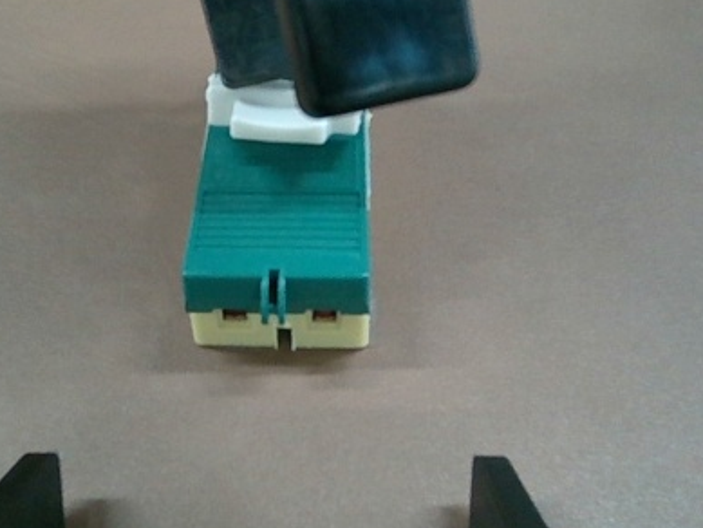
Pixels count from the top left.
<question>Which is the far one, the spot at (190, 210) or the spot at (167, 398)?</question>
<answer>The spot at (190, 210)</answer>
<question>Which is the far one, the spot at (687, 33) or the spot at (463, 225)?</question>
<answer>The spot at (687, 33)</answer>
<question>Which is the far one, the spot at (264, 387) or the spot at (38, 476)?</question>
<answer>The spot at (264, 387)</answer>
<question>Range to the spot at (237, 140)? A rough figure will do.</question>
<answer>Approximately 185 millimetres</answer>
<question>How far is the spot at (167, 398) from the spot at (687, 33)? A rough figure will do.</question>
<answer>Approximately 247 millimetres</answer>
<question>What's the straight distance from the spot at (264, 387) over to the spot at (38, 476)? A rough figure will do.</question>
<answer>Approximately 54 millimetres</answer>
